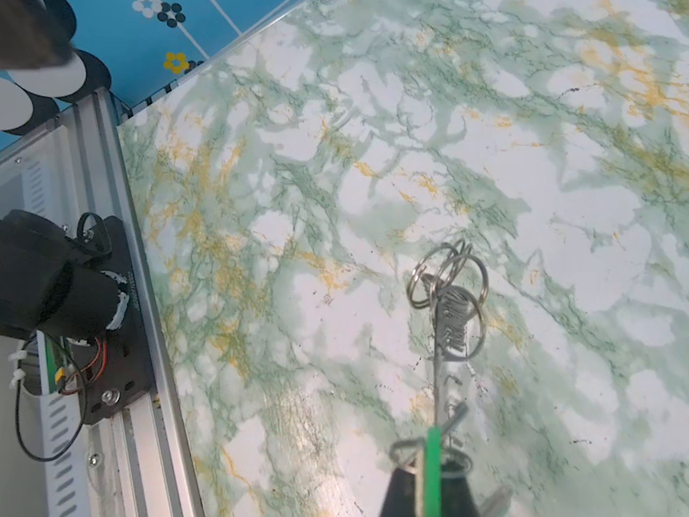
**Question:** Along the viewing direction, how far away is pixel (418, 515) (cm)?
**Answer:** Roughly 7.7 centimetres from the viewpoint.

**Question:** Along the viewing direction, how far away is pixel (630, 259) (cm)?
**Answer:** Roughly 32.1 centimetres from the viewpoint.

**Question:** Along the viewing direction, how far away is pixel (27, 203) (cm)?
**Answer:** Roughly 62.0 centimetres from the viewpoint.

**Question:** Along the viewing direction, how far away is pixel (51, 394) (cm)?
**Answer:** Roughly 49.9 centimetres from the viewpoint.

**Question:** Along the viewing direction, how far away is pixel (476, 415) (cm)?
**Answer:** Roughly 33.2 centimetres from the viewpoint.

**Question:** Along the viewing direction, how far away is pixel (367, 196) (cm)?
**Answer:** Roughly 43.6 centimetres from the viewpoint.

